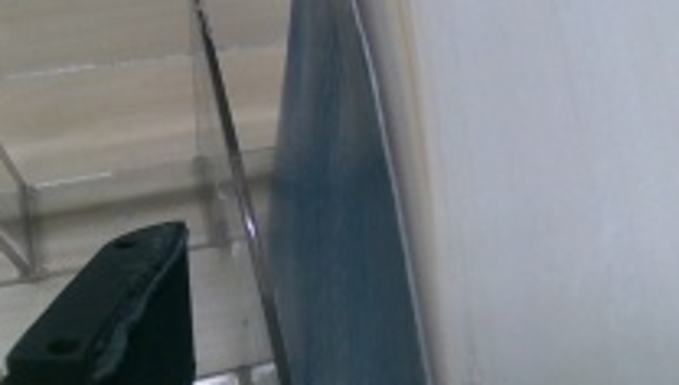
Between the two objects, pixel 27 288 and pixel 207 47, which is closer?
pixel 207 47

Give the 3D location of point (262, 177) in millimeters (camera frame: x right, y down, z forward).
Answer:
(-35, -6, 323)

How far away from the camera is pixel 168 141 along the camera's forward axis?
0.325 m

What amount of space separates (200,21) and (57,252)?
5.43 inches

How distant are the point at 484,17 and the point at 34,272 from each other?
0.259 metres

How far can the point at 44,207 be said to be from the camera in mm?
303

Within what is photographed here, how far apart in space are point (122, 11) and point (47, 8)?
2.1 cm

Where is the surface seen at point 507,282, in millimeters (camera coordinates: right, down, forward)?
(15, 8, 62)

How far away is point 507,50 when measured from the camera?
82mm

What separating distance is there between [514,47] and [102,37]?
176 mm

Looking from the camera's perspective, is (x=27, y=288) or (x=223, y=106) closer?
(x=223, y=106)

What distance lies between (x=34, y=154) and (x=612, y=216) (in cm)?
29.5

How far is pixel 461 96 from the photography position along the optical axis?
80mm

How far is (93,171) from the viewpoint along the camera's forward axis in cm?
31.3

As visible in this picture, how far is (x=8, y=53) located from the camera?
223 mm

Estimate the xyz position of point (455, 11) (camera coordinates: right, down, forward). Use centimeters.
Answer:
(1.3, -2.1, 8.3)

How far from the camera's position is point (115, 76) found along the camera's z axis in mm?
335

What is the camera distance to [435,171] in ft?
0.254

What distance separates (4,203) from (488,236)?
0.264m

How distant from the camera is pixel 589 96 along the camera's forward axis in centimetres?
8.1
